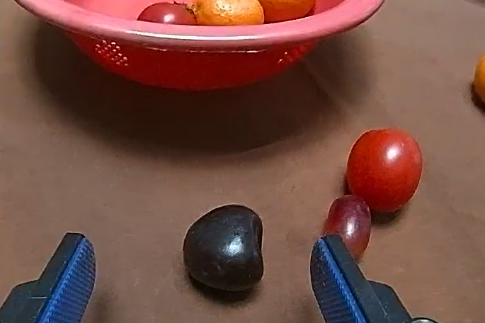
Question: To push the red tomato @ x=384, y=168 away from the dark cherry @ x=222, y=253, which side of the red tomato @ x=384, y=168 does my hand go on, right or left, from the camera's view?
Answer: Left

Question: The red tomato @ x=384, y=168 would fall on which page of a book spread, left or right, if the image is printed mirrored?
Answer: Left

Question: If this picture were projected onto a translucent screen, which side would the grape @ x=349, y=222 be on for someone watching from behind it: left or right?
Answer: Left

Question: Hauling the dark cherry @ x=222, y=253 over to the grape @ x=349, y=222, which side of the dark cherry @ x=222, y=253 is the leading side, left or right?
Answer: Right

